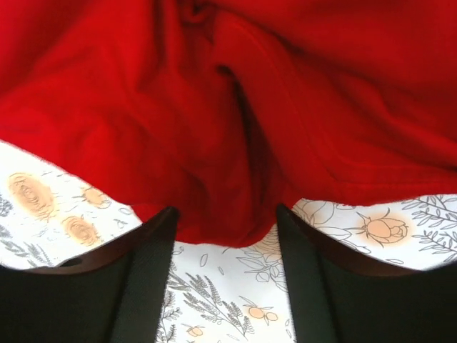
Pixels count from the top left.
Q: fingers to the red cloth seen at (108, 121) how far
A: Around 2.8 inches to the red cloth.
